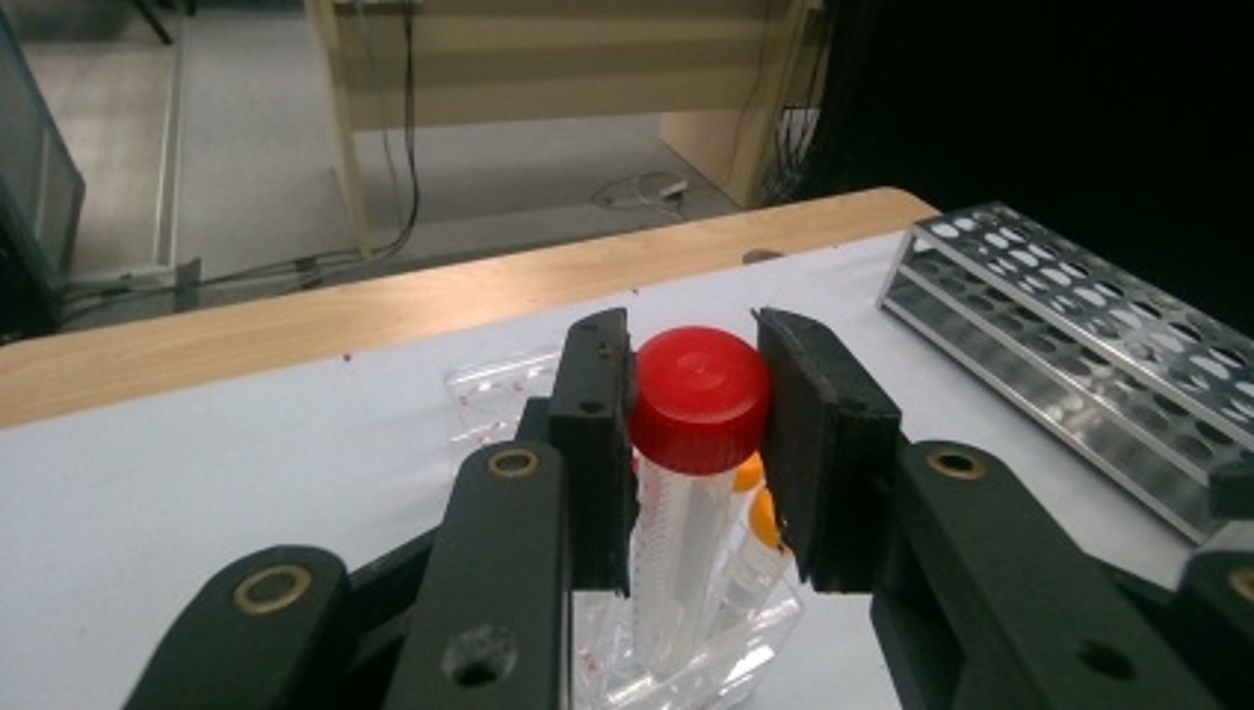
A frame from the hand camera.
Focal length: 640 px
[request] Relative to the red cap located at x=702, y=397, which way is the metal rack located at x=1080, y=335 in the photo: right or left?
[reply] Right.
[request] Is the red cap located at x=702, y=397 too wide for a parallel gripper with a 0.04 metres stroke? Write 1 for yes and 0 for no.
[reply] 0
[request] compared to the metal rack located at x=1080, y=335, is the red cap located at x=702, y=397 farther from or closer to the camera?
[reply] Closer.
